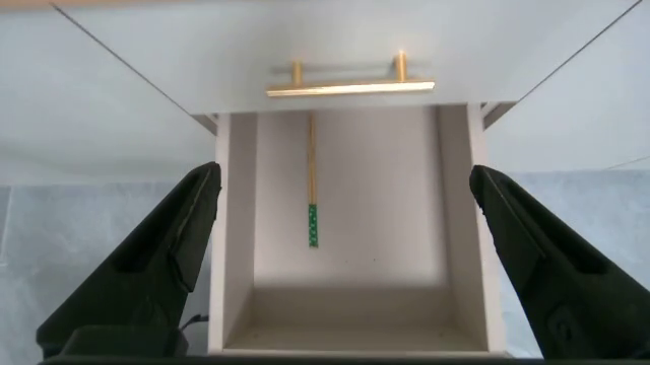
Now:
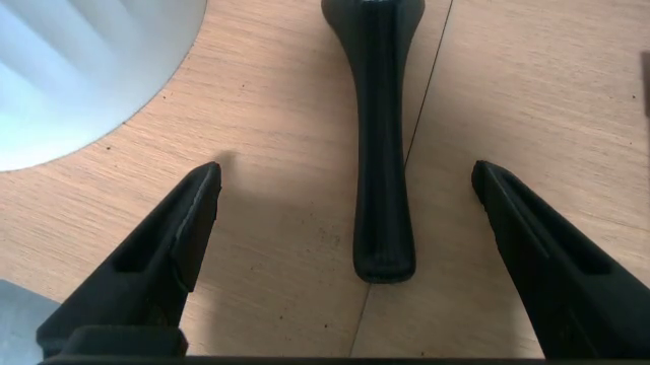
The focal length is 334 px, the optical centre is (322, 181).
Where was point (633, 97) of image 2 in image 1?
out of view
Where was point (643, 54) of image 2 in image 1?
out of view
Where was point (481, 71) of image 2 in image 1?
out of view
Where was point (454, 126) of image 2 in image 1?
out of view
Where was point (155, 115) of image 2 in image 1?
out of view
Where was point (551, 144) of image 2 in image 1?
out of view
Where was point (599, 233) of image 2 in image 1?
out of view
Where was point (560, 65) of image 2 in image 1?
out of view
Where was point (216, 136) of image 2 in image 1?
out of view
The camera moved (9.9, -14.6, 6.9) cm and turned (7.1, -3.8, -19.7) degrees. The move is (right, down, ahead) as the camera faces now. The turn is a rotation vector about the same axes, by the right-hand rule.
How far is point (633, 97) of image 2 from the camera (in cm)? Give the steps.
Same point in image 1: out of view, so can't triangulate
Depth by eye ≈ 14.7 cm
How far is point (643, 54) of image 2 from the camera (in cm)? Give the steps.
Same point in image 1: out of view, so can't triangulate
Depth by eye ≈ 15.1 cm
